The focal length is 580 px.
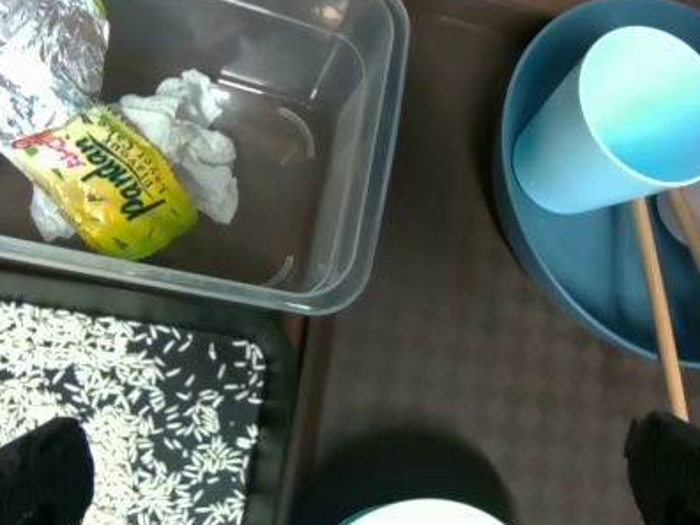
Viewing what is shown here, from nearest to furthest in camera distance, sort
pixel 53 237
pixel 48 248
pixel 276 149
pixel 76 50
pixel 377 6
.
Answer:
pixel 48 248 < pixel 76 50 < pixel 377 6 < pixel 53 237 < pixel 276 149

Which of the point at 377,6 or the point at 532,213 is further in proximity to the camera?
the point at 532,213

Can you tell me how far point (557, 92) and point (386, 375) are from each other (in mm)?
157

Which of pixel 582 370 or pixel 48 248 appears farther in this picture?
pixel 582 370

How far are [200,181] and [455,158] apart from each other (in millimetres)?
141

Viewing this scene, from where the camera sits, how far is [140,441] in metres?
0.255

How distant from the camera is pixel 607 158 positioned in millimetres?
238

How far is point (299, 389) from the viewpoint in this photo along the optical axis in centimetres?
26.5

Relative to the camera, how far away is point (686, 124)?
0.873ft

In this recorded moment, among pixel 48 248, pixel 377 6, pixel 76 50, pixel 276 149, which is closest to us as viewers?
pixel 48 248

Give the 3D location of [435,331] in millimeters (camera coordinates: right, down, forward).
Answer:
(44, 35, 295)

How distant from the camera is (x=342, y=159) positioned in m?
0.257

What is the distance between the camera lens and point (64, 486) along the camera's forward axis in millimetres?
89

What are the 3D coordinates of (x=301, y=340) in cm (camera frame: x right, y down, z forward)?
(-2.3, 3.7, 27.4)

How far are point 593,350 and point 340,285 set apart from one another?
0.615 ft

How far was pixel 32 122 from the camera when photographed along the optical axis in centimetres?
22.5

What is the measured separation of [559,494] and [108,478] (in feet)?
0.711

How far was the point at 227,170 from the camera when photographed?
260 millimetres

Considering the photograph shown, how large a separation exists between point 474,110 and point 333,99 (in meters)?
0.091

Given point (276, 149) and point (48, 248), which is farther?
point (276, 149)

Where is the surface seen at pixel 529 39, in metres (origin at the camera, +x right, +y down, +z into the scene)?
(0.109, -0.136, 0.343)

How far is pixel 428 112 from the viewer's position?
0.318m

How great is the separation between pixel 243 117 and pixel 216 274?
3.26 inches
